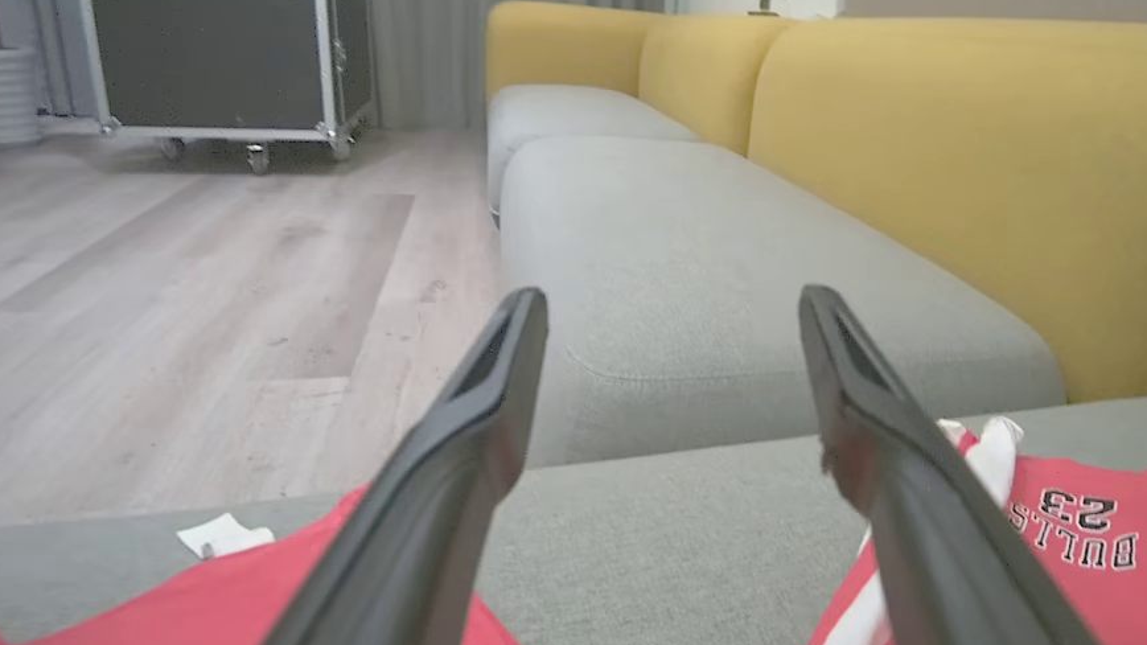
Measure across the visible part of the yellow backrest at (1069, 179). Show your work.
True size ≈ 43.1 cm
Endpoints: (1063, 370), (1074, 24)
Apparent size = √((1074 - 1063)² + (370 - 24)²) = 346 px
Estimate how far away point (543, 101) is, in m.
2.099
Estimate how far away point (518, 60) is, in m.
2.575
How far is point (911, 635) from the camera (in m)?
0.069
